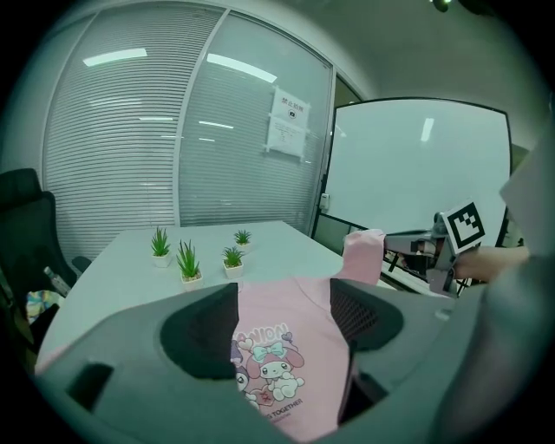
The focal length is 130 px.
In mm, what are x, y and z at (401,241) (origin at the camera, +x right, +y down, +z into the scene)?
(216, 39, 185)

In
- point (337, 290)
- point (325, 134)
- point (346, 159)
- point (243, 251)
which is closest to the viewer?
point (337, 290)

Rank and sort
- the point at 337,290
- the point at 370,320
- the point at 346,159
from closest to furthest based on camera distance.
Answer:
the point at 370,320 → the point at 337,290 → the point at 346,159

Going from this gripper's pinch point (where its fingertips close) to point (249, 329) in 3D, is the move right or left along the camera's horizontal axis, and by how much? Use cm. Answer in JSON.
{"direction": "left", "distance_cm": 7.4}

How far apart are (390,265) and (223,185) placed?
90.51 inches

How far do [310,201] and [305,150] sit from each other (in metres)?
0.459

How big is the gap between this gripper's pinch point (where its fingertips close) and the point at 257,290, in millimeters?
269

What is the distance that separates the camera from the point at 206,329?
4.8cm

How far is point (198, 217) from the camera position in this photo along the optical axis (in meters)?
0.724

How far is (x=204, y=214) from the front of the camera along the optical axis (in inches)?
29.14

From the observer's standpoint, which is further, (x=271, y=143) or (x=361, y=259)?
(x=271, y=143)

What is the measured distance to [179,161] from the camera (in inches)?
22.33

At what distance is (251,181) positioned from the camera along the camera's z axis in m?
0.845

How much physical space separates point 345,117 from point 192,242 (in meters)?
1.258

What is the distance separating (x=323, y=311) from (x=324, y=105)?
4.803ft

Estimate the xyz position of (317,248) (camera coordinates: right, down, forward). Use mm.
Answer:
(176, 140, 617)

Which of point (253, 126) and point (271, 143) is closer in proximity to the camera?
point (253, 126)

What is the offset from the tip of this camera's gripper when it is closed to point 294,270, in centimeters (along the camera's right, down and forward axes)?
(3.6, 12.3, 32.9)

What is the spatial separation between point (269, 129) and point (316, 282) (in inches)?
35.90

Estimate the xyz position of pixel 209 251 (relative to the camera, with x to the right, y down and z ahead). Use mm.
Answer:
(-280, 125, 462)

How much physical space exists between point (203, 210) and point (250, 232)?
337mm

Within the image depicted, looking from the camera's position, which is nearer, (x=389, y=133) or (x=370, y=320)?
(x=370, y=320)

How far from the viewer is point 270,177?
0.911m

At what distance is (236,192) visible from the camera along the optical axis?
2.667 ft

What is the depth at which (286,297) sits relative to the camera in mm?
314

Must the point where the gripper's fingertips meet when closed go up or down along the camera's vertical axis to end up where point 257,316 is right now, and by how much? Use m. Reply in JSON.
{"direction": "down", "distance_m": 0.162}

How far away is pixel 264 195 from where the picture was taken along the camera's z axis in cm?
92.5
